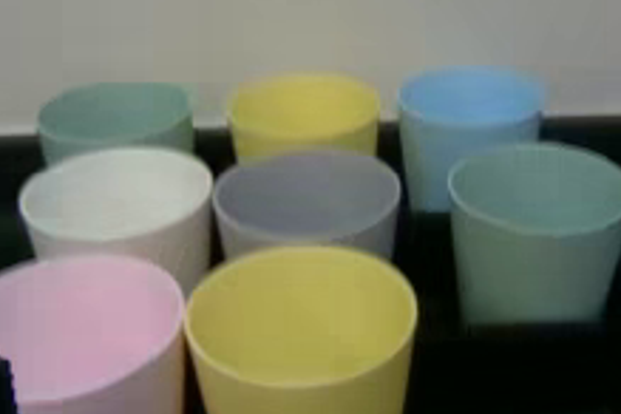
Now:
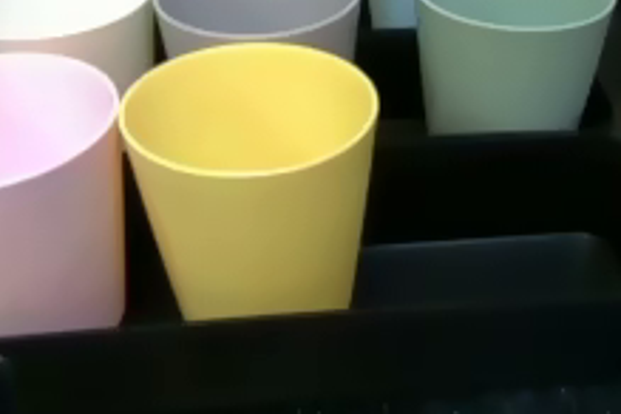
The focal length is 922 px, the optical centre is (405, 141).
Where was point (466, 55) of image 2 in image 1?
[496, 252]
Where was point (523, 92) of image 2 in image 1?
[550, 284]
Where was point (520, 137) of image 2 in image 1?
[546, 331]
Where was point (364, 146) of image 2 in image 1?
[404, 352]
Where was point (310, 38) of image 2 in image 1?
[355, 240]
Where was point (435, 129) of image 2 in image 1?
[468, 317]
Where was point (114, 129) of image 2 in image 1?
[181, 334]
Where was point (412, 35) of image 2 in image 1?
[447, 224]
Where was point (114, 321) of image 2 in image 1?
out of view
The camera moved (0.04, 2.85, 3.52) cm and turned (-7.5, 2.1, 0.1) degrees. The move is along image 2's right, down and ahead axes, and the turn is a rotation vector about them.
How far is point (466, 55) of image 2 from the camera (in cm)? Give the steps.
In image 1: (496, 252)
Lens distortion: small
With the camera's turn undone = (496, 252) rotated by (7.5, -2.1, -0.1) degrees = (462, 130)
Shift in y = 130 − 55 = 75 px
Pixels from centre = 130 − 141 = -11 px
Depth = (focal length × move down − pixels from centre × move ahead) ÷ shift = (922 × 2.85 − (-11) × 3.52) ÷ 75 = (2627.7 − (-38.72)) ÷ 75 = 2666.42 ÷ 75 = 35.6 cm
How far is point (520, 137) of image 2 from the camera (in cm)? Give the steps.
In image 1: (546, 331)
Lens distortion: small
With the camera's turn undone = (546, 331) rotated by (7.5, -2.1, -0.1) degrees = (510, 207)
Shift in y = 207 − 137 = 70 px
Pixels from centre = 207 − 141 = 66 px
Depth = (focal length × move down − pixels from centre × move ahead) ÷ shift = (922 × 2.85 − 66 × 3.52) ÷ 70 = (2627.7 − 232.32) ÷ 70 = 2395.38 ÷ 70 = 34.2 cm
